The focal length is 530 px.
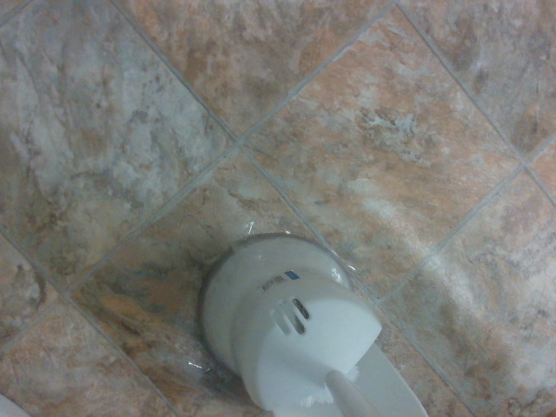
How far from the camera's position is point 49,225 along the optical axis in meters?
0.447

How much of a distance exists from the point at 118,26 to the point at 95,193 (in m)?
0.142

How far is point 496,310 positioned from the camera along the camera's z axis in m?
0.515

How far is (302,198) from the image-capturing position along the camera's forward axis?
48.2 cm

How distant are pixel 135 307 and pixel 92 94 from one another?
0.186 meters

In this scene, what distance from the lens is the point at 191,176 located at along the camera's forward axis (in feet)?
1.526

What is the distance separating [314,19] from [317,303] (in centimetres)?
27.6

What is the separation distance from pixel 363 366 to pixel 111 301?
0.720 ft

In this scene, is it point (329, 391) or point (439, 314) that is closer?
point (329, 391)

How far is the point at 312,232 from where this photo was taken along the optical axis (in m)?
0.485

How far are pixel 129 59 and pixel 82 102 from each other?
53 millimetres

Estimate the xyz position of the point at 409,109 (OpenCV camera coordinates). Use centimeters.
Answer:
(12.2, -8.9, 49.6)

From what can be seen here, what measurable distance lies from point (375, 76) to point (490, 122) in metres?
0.122

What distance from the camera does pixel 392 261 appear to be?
49.7 centimetres

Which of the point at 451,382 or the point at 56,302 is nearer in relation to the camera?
the point at 56,302

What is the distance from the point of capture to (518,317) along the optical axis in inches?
20.44

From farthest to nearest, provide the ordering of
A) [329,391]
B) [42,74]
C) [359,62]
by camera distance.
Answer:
1. [359,62]
2. [42,74]
3. [329,391]

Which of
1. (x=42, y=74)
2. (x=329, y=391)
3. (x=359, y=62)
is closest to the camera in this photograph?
(x=329, y=391)

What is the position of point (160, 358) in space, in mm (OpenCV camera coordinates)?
(-105, 136, 466)

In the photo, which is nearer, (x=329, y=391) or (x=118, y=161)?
(x=329, y=391)

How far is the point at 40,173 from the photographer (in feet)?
1.459

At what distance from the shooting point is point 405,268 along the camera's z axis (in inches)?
19.66

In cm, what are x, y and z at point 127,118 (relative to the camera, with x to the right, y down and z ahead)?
(-13.1, -7.3, 45.4)
